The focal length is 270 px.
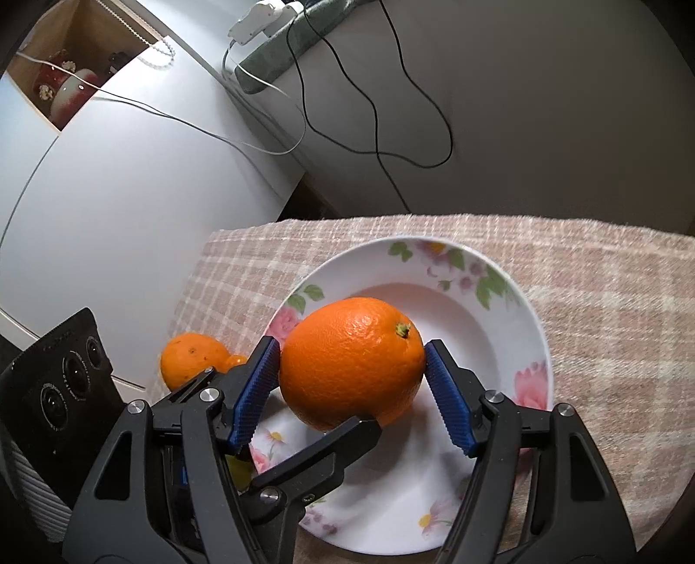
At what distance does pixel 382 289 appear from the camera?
0.16m

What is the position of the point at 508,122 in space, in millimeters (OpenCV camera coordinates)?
(251, -238, 318)

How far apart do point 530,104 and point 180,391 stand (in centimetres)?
51.9

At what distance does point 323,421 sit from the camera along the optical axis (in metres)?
0.10

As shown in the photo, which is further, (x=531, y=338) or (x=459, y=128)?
(x=459, y=128)

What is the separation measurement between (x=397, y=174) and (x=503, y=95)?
28.1 cm

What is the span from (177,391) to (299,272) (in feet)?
0.50

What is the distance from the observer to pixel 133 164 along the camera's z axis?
0.33 m

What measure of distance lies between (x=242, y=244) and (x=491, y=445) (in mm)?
355

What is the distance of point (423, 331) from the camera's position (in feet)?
0.48

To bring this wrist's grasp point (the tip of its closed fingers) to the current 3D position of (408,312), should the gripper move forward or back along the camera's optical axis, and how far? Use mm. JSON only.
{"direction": "forward", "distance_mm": 25}

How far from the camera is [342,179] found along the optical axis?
60.7cm

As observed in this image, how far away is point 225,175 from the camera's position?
0.49m

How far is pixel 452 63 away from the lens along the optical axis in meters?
0.27

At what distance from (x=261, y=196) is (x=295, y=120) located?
0.608 feet

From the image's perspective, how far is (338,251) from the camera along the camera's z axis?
0.23m

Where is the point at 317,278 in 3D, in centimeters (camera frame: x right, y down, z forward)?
(-2.1, 0.3, 18.2)

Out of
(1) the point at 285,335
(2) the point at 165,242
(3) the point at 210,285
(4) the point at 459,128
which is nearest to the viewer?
(1) the point at 285,335

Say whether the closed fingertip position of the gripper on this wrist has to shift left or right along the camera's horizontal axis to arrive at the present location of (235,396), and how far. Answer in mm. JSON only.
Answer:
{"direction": "left", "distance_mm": 37}

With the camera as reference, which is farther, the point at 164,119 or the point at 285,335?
the point at 164,119

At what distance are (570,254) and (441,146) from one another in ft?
1.23

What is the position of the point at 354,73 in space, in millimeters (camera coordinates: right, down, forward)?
(9, -313, 335)

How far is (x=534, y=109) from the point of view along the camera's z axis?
0.27 m

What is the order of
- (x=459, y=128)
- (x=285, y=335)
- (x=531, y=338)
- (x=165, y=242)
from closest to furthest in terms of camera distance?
(x=531, y=338) < (x=285, y=335) < (x=459, y=128) < (x=165, y=242)

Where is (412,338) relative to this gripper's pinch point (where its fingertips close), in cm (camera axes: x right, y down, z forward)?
(2.5, -1.1, -2.5)

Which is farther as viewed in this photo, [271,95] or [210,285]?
[271,95]

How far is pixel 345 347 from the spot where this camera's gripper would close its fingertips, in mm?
37
